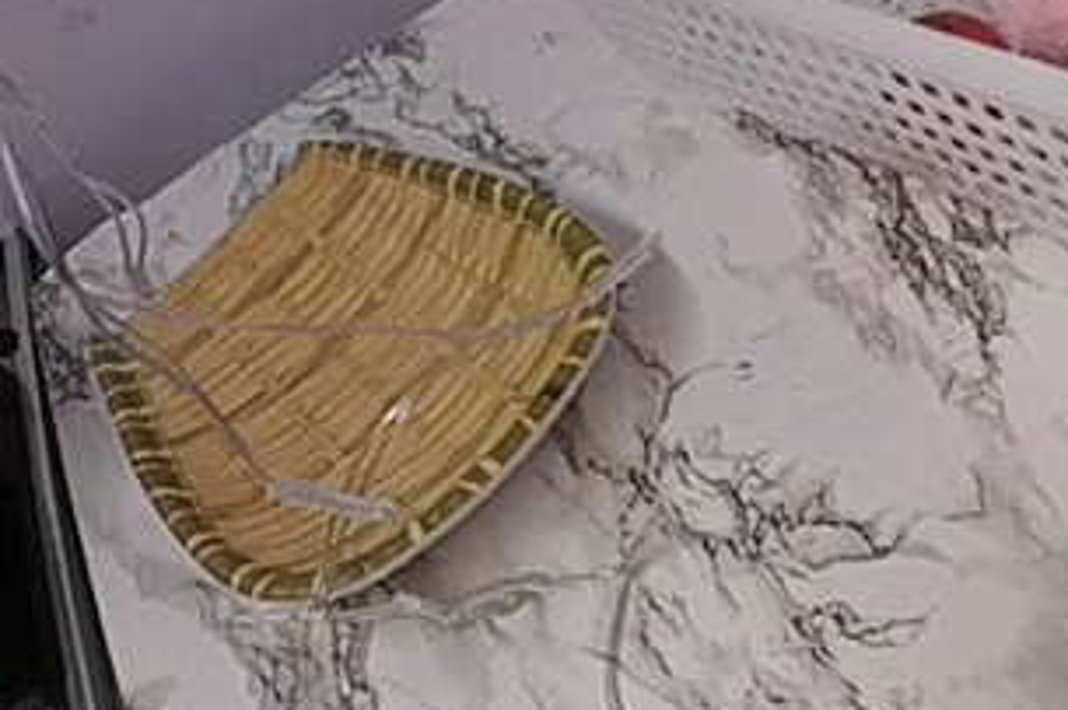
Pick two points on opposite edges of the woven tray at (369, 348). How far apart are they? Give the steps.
Actual size ≈ 16.9 cm
Opposite edges: (179, 536), (528, 187)
Apparent size = √((528 - 179)² + (536 - 187)²) = 494 px
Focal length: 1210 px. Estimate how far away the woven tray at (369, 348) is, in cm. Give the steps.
Distance from the camera = focal length · actual size / apparent size = 1210 · 16.9 / 494 = 41.4 cm
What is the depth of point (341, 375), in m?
0.44
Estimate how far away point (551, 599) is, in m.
0.35
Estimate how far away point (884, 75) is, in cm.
33.2
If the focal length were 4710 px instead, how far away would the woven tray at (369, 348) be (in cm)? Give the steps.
Distance from the camera = focal length · actual size / apparent size = 4710 · 16.9 / 494 = 161.1 cm
